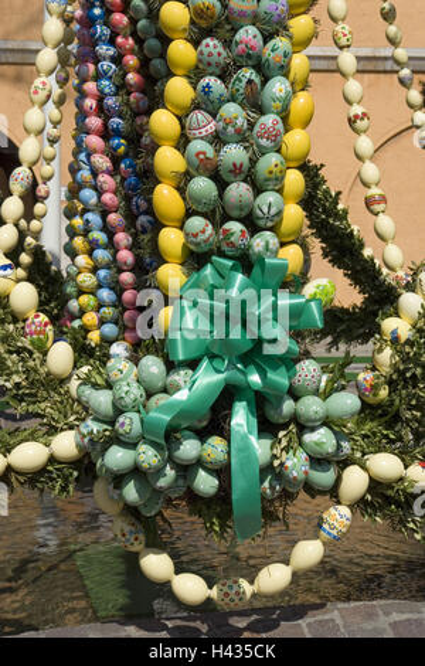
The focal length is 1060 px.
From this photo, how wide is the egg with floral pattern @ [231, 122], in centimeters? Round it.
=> roughly 4 centimeters
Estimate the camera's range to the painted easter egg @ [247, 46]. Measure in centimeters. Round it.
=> roughly 144 centimeters
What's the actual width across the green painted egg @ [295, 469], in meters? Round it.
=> roughly 0.04 meters
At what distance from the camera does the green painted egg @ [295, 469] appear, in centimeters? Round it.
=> roughly 143 centimeters
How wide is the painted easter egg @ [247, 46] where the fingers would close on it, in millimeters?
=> roughly 42 millimeters
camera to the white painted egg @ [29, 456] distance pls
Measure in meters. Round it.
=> roughly 1.49 meters
